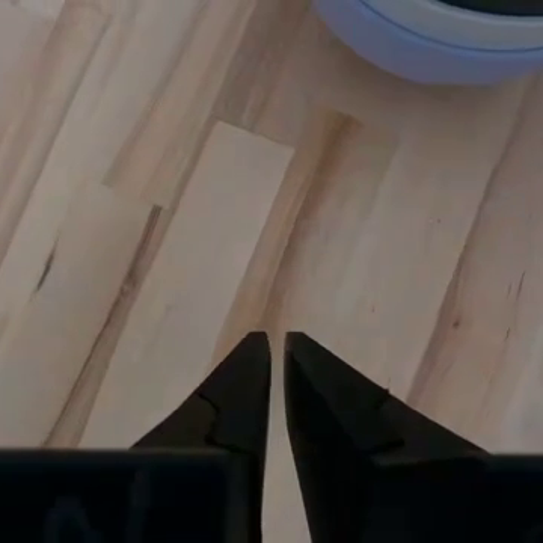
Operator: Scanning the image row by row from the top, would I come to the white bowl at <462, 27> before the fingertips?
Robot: Yes
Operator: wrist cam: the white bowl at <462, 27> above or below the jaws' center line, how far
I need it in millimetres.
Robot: Up 78 mm
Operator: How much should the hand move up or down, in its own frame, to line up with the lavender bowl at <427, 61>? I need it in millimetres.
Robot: Up 69 mm
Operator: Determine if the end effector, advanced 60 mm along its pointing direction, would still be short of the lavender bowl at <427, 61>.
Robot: Yes
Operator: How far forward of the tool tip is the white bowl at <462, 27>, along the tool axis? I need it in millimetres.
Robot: 81 mm
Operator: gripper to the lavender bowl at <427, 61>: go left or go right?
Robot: Right
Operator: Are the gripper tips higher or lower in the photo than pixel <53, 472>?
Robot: Higher
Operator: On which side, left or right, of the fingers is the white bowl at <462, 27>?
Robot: Right
